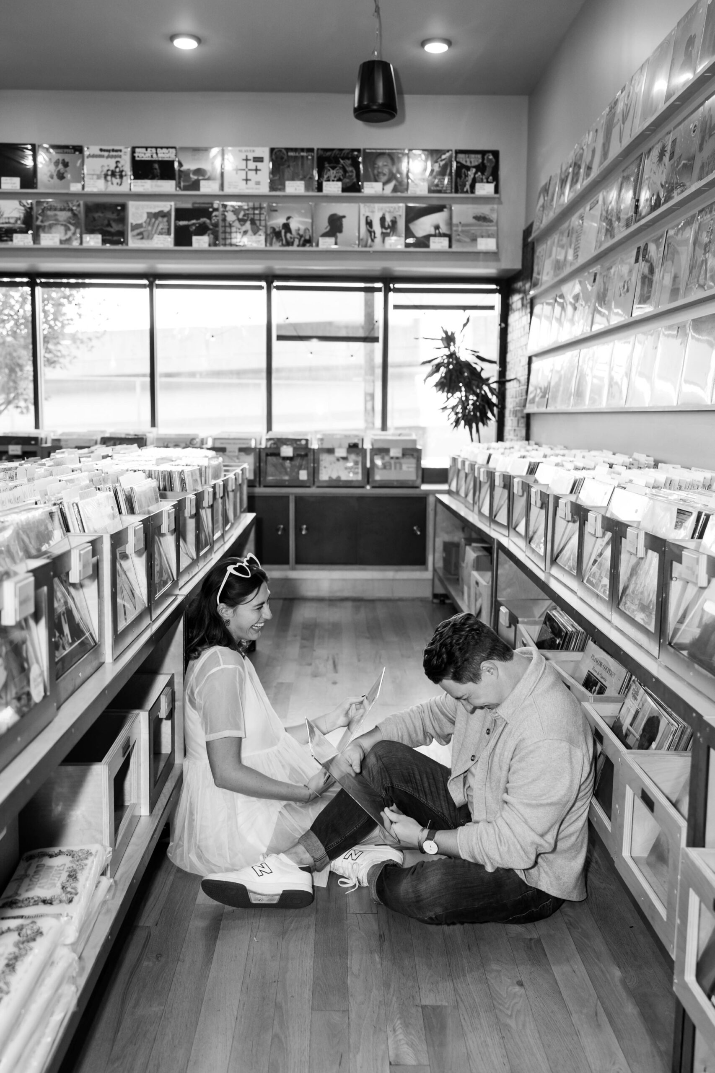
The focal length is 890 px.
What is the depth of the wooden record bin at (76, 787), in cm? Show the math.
Endpoints: (113, 712), (113, 874)
True size ≈ 37.4 cm
Size in the image = 874 − 712 = 162 px
Depth = focal length × true size / size in the image = 890 × 37.4 / 162 = 205.5 cm
